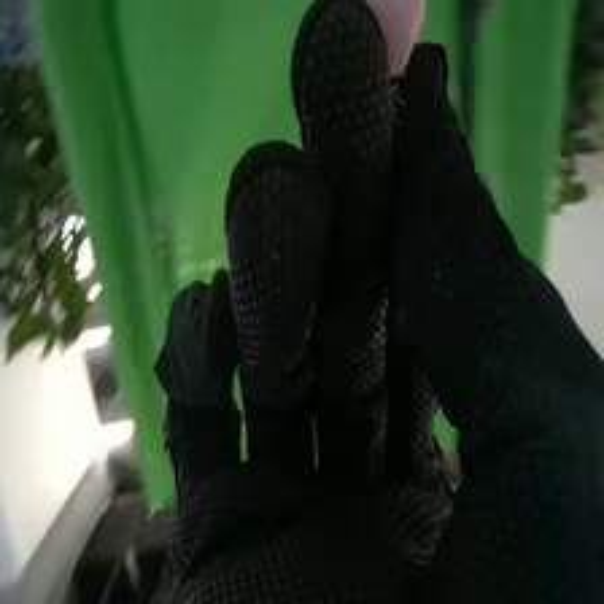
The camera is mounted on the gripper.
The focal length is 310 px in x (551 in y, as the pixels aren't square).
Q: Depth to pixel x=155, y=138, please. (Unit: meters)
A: 1.163
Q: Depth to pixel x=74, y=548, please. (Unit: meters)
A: 2.887
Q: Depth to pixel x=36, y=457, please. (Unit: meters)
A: 2.674
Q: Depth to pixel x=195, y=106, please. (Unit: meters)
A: 1.153
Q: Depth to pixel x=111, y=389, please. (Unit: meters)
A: 3.108
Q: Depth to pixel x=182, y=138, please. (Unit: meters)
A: 1.169
